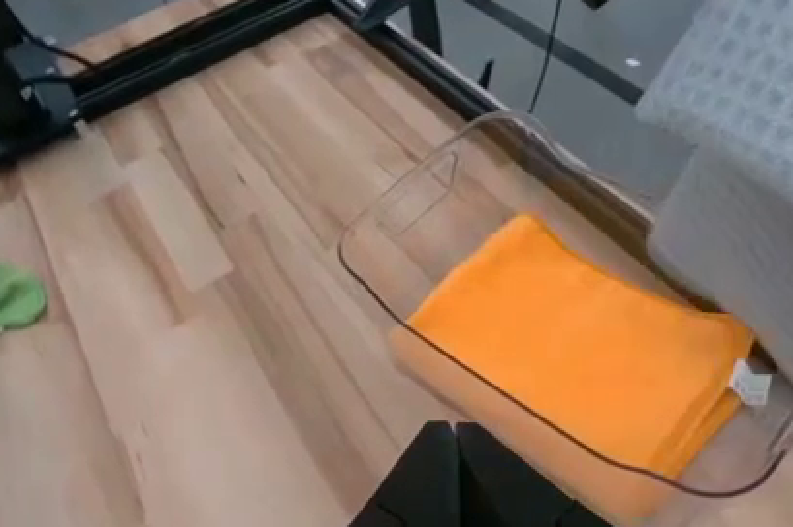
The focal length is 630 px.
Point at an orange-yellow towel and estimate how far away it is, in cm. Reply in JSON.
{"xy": [611, 357], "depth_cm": 40.0}
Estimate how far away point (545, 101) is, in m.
1.900
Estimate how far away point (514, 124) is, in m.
0.558
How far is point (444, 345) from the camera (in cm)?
43.4
